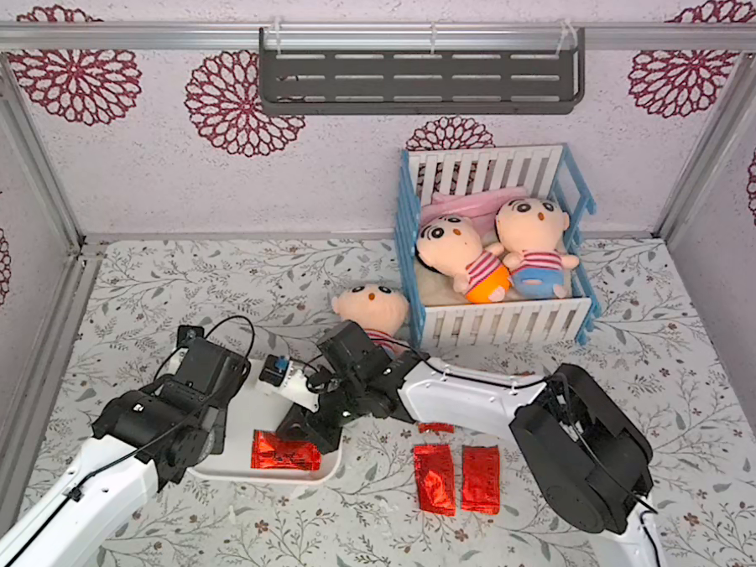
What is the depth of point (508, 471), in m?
0.93
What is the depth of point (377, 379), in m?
0.75
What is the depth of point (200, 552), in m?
0.86
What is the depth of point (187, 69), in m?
1.01
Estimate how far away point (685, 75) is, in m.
1.03
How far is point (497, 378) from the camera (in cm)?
63.4
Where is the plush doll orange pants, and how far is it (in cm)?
(448, 245), 104.1 cm
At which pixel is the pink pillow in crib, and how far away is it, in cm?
(479, 207), 113.6 cm
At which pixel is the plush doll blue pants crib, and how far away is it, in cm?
(534, 228), 102.7 cm
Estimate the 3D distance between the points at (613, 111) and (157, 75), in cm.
78.1
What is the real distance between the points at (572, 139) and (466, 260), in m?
0.32
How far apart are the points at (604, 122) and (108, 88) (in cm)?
85.5
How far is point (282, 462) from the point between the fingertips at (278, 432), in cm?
4.4
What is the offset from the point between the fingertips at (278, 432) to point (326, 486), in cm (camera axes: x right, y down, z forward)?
7.1, 7.6, -1.2
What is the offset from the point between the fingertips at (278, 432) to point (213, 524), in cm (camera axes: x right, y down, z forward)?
-8.8, 12.1, -4.1
